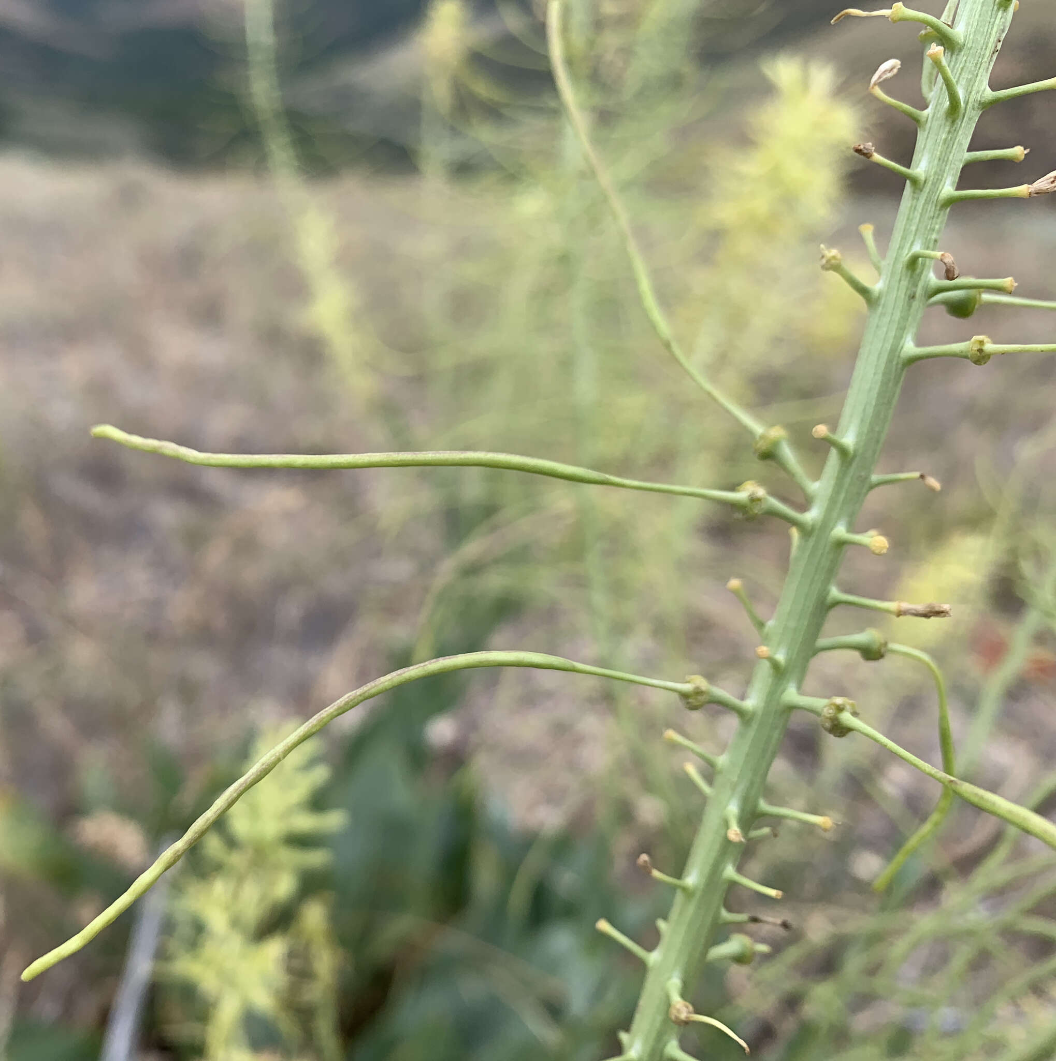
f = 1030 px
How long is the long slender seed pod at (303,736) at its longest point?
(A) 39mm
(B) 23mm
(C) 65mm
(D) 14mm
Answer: (C) 65mm
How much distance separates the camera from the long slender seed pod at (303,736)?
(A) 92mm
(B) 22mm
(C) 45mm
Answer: (A) 92mm
